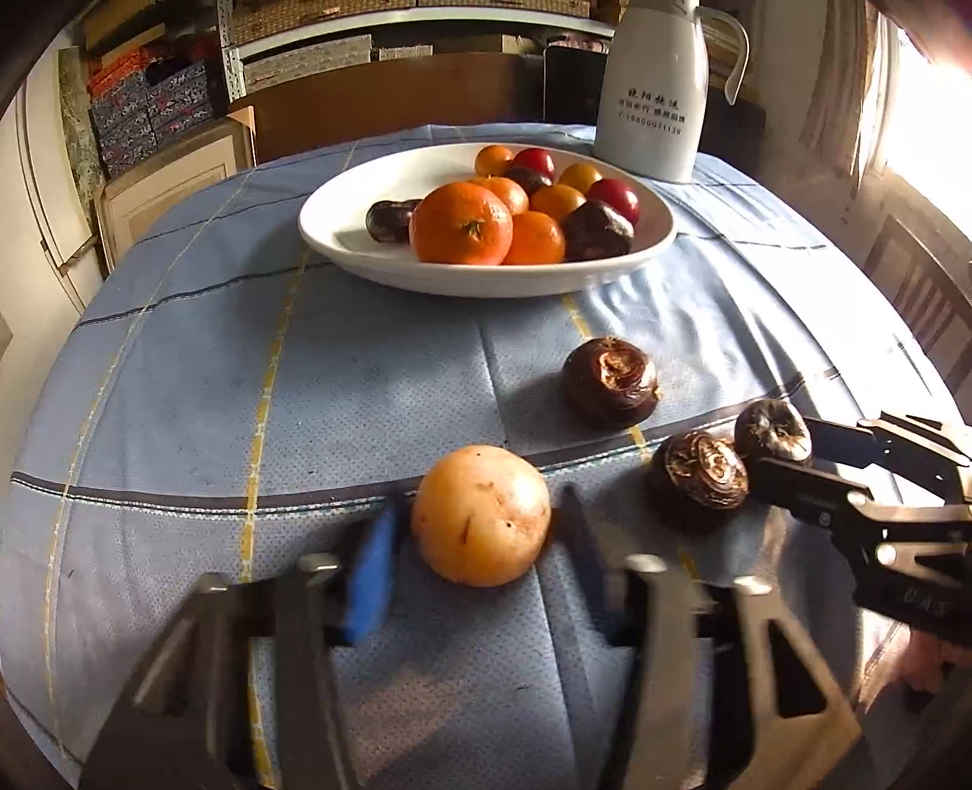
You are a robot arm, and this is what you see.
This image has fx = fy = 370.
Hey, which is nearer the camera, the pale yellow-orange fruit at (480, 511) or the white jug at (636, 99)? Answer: The pale yellow-orange fruit.
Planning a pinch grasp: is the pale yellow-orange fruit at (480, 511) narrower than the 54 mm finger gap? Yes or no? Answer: Yes.
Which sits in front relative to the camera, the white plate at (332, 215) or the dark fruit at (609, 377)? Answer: The dark fruit.
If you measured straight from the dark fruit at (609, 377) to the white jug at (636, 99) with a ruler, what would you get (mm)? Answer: Around 401 mm.
